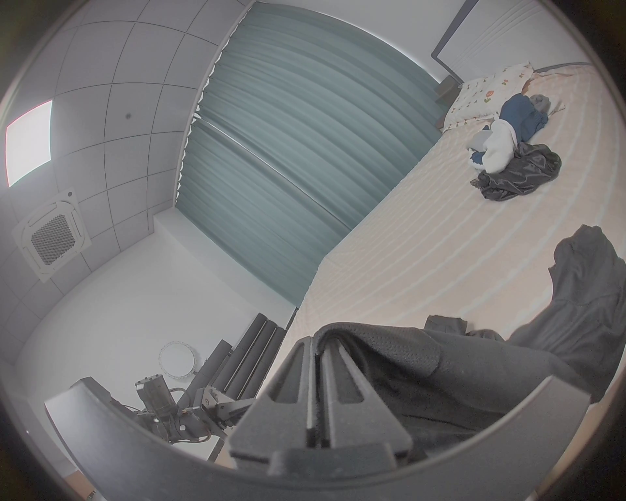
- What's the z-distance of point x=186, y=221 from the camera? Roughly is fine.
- 8 feet
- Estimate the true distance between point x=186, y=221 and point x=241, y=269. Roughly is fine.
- 4 feet
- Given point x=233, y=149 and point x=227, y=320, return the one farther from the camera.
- point x=227, y=320
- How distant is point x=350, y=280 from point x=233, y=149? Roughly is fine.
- 7 feet
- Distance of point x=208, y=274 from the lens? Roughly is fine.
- 8 feet
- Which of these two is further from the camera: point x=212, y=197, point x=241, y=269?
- point x=241, y=269
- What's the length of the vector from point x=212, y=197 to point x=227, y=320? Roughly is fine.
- 6 feet
